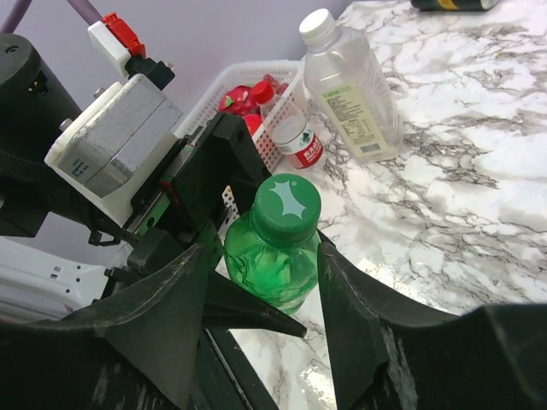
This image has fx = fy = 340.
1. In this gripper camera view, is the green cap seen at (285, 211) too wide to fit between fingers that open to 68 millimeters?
No.
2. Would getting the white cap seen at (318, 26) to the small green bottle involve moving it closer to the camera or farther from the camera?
Closer.
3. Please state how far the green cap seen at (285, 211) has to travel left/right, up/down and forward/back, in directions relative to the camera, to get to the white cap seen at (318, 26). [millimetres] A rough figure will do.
Right 43 millimeters / up 203 millimeters / forward 227 millimeters.
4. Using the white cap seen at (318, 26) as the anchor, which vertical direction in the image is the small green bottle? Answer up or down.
Down.
